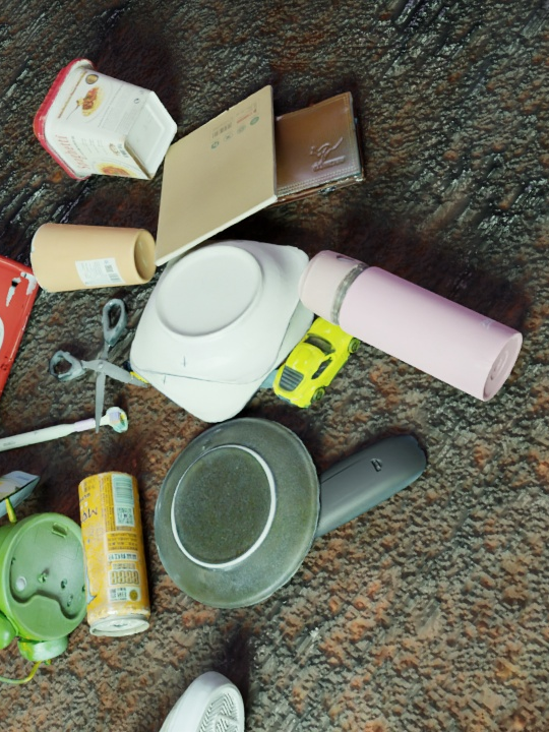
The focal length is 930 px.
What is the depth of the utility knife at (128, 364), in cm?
93.3
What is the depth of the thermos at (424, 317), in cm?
83.2
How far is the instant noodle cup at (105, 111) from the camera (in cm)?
107.2
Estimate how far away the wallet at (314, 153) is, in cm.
98.1
